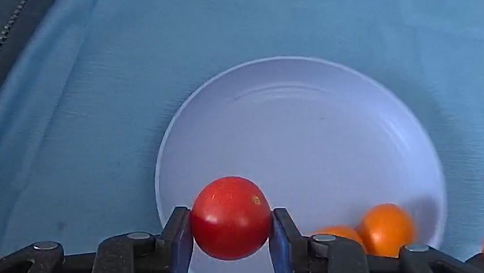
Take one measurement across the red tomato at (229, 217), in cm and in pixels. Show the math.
Actual size ≈ 2.7 cm
Edges: (211, 182), (248, 255)
Size in the image = sqrt((248 - 211)^2 + (255 - 182)^2) = 82 px
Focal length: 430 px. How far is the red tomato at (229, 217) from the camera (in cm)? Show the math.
Depth = focal length * actual size / size in the image = 430 * 2.7 / 82 = 14.2 cm
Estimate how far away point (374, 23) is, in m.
0.378
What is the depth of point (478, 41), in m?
0.377
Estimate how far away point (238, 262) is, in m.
0.252
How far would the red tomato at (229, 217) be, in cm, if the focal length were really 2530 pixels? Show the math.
Depth = focal length * actual size / size in the image = 2530 * 2.7 / 82 = 83.3 cm
